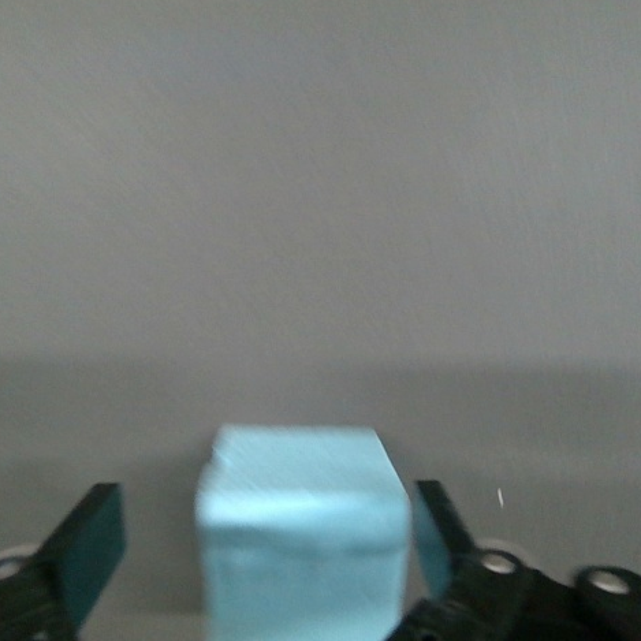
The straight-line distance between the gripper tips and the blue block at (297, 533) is 0.4 inches.
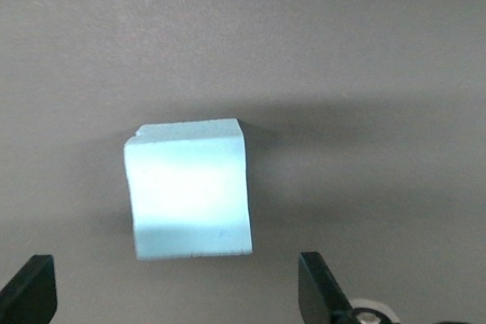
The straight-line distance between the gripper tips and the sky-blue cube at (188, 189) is 1.9 inches.
